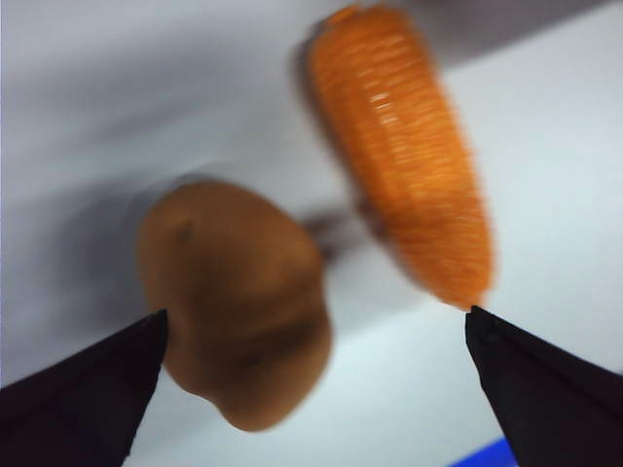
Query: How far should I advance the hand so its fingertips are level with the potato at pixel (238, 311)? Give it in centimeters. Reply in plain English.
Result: The approach depth from the fingertips to the potato at pixel (238, 311) is about 1.9 cm.
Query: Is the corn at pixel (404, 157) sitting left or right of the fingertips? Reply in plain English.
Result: The corn at pixel (404, 157) is positioned to the gripper's right.
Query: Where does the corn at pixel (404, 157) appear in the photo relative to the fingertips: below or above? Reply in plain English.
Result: In the photo, the corn at pixel (404, 157) is above the fingertips.
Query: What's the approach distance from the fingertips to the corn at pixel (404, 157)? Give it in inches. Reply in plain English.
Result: Measured along the approach axis, the fingertips are short of the corn at pixel (404, 157) by 2.4 in.
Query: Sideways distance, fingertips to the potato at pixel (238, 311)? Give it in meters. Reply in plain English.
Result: The left-right offset of the potato at pixel (238, 311) with respect to the end effector is 0.028 m to the left.
